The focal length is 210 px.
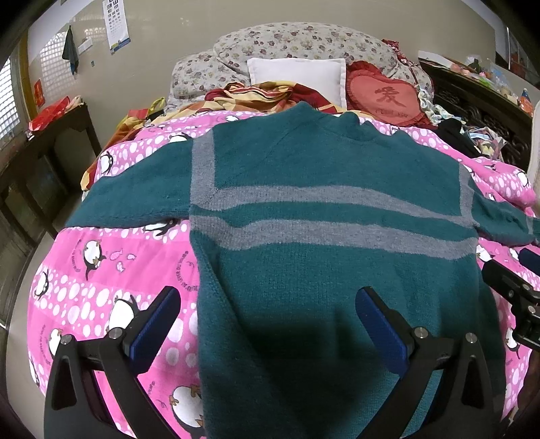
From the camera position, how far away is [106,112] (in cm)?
103.3

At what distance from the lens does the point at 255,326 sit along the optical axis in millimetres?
144

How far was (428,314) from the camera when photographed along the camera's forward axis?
5.42 inches

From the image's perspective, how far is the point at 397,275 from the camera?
175 millimetres

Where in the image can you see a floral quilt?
(303, 44)

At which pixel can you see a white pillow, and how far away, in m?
(296, 72), 0.641 m

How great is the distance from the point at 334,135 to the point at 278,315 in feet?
0.835

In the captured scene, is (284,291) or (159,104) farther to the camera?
(159,104)

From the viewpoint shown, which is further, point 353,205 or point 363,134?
point 363,134

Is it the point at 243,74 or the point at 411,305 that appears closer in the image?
the point at 411,305

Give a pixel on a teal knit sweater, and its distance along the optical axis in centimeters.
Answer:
[321,256], 18.6 centimeters

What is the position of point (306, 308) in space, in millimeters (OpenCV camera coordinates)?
(30, 64, 154)

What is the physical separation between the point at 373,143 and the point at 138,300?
367mm

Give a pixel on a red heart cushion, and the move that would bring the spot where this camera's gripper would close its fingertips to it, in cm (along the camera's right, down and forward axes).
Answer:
(385, 98), offset (47.1, -55.1, 48.8)

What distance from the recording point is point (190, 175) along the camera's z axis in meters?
0.264

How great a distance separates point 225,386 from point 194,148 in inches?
11.60

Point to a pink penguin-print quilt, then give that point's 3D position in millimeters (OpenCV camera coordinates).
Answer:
(101,270), at (-205, 54, 190)

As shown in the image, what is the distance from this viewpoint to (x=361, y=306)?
0.099 meters

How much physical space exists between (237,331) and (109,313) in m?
0.152

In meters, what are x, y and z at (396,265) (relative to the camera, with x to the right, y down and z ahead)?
(0.132, 0.039, 0.182)

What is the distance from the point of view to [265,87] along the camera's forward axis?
61.5 centimetres

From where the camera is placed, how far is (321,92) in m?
0.656
